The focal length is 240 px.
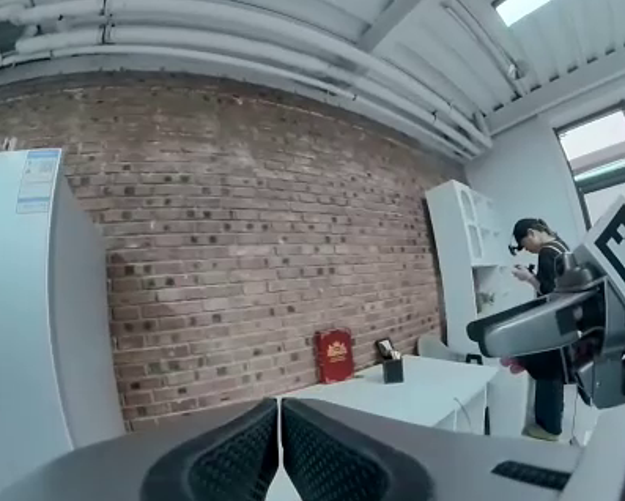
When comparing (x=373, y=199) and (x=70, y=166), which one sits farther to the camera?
(x=373, y=199)

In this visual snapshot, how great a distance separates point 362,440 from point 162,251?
102.8cm

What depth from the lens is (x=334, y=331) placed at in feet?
3.834

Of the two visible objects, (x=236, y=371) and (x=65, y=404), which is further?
(x=236, y=371)

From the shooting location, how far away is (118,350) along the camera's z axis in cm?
68.4

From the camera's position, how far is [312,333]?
1172mm

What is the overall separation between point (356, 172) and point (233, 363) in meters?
1.392

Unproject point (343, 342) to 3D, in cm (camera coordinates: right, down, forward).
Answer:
(17.1, 46.7, 117.3)

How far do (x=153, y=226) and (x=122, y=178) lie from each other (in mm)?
268

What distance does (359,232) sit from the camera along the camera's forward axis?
4.950ft

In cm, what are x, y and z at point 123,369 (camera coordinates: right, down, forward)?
(-72.4, 44.8, 67.4)

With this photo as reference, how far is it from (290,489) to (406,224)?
1.775 m

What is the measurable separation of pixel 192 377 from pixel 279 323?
1.515 ft

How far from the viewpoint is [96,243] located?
0.578 m

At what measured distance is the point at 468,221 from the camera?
1.773m

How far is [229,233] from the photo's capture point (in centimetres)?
105.1

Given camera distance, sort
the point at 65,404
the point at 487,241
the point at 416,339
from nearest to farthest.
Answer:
the point at 65,404 < the point at 416,339 < the point at 487,241

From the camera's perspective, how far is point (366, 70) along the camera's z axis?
1.468 metres

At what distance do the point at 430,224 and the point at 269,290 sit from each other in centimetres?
159.1

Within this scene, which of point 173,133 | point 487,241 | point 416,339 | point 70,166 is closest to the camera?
point 70,166

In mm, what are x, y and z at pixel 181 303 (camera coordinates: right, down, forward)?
(-533, 209, 868)

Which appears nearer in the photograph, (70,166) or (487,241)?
(70,166)

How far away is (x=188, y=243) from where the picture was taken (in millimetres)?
939
